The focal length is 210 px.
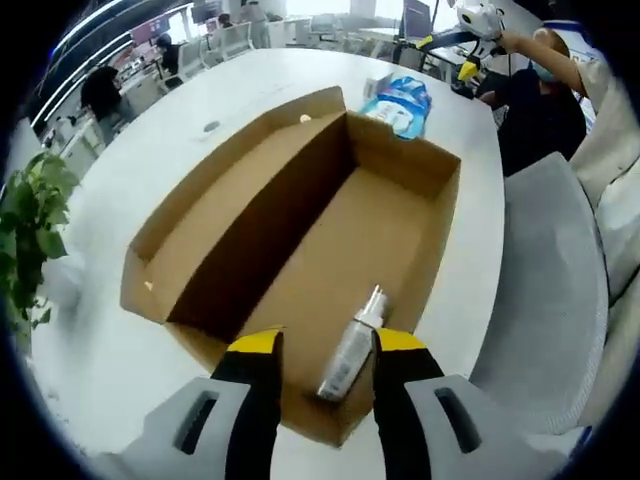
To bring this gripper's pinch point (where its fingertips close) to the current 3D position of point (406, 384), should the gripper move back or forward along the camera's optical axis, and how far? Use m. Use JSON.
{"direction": "back", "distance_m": 0.066}

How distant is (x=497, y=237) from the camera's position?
251 millimetres

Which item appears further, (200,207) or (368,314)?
(200,207)

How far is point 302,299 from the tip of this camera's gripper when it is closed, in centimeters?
9.2

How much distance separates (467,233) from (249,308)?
29.6 cm

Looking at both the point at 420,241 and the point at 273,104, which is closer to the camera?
the point at 420,241

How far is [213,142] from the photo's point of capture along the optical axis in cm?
33.6

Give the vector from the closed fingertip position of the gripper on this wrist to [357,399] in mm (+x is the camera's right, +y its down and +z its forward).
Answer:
(25, 72, 0)

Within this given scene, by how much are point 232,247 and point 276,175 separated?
0.07m

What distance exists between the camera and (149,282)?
0.529 ft

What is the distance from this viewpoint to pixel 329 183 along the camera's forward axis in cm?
27.3

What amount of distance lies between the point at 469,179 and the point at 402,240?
0.20 meters

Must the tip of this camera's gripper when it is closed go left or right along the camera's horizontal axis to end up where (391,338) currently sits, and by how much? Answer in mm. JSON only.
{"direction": "right", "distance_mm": 35}

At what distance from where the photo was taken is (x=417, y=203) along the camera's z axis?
0.889 ft

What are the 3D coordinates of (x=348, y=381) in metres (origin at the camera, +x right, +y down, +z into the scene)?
(0.018, 0.123, 0.150)

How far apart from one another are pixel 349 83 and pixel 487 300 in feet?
1.89

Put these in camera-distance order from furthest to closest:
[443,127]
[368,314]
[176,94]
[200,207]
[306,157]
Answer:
1. [176,94]
2. [443,127]
3. [200,207]
4. [306,157]
5. [368,314]

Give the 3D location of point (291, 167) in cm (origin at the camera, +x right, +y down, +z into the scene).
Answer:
(-3.5, -6.7, 19.1)

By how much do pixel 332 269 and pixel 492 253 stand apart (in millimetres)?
235

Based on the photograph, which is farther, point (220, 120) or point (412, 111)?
point (220, 120)

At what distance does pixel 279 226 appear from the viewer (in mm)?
215

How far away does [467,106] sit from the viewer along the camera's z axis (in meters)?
0.46

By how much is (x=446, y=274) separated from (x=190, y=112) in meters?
0.68

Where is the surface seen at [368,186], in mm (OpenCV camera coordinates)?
(56, -71, 282)

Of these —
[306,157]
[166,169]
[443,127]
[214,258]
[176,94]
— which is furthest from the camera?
[176,94]

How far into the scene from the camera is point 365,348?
0.17 m

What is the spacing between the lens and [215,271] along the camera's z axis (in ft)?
0.51
